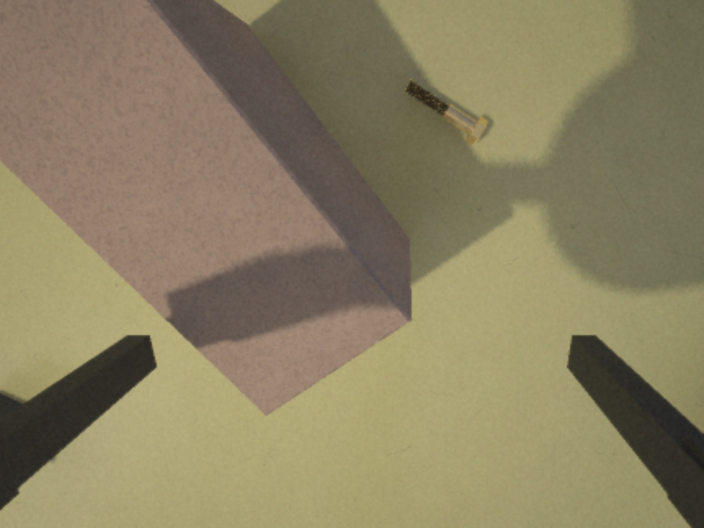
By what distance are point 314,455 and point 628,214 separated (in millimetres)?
207

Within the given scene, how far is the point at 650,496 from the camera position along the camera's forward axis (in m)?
0.200

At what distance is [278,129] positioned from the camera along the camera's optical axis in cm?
10.1

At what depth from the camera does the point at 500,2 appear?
0.468ft

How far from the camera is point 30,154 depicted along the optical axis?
96 mm

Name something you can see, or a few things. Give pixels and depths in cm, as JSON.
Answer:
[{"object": "bolt", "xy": [450, 111], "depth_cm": 15.0}, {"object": "box", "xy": [182, 159], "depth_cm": 9.1}]

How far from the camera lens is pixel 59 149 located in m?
0.095

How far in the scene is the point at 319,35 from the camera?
15.6cm

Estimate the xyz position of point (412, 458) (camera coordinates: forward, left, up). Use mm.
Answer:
(214, -38, -113)

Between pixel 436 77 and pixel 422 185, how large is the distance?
4.2 centimetres

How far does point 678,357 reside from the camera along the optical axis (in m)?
0.172

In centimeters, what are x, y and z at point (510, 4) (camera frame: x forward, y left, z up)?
(14.2, -6.1, 9.7)

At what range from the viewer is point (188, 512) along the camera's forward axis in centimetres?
25.1
